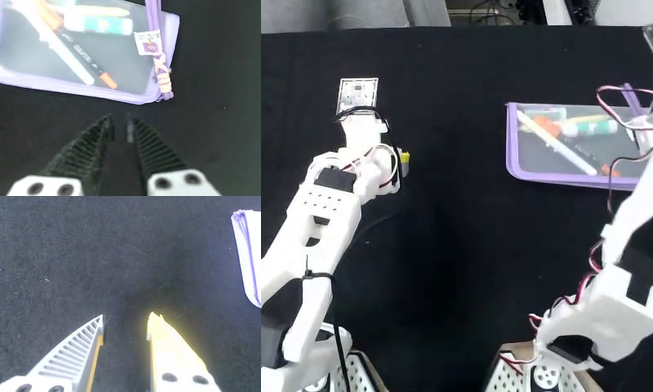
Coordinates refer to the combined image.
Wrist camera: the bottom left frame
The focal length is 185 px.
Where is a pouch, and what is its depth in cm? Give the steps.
Pixel: (248, 257)
Endpoints: (245, 210), (245, 293)
Size in the image = 293 − 210 = 83 px
Actual size ≈ 10.2 cm
Depth = focal length × actual size / size in the image = 185 × 10.2 / 83 = 22.7 cm
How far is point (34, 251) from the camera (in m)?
0.197
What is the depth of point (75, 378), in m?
0.079
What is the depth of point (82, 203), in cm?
21.6
